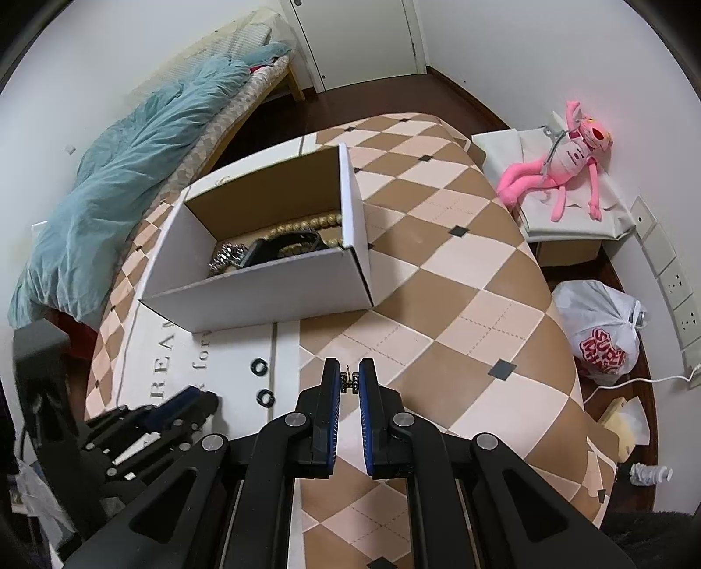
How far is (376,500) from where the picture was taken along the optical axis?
131mm

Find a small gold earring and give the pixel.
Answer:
(349, 381)

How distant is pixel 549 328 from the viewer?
14.7 centimetres

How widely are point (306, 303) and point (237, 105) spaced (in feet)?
3.43

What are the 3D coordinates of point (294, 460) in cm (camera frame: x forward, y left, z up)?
(6.2, 1.4, -4.3)

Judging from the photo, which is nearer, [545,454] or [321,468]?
[321,468]

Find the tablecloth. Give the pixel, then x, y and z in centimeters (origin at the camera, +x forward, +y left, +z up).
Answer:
(460, 306), at (17.9, -7.9, -0.6)

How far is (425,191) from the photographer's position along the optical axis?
0.24 m

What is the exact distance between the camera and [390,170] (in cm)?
27.4

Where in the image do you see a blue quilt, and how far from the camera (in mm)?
(131,174), 377 mm

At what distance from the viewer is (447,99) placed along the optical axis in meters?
1.25

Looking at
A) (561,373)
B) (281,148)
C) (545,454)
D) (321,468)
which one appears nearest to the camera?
(321,468)

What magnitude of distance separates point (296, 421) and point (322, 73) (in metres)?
2.40

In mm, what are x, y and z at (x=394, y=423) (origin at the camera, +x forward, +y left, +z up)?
(72, -13, -37)

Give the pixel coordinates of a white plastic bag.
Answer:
[600, 332]

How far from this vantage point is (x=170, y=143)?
0.47m

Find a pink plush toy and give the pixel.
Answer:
(565, 161)

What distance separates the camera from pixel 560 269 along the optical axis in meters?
0.57

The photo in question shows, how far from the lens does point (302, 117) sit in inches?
59.98

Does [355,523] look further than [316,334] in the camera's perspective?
No

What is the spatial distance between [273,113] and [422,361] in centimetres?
227.1

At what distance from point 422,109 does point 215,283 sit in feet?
5.23
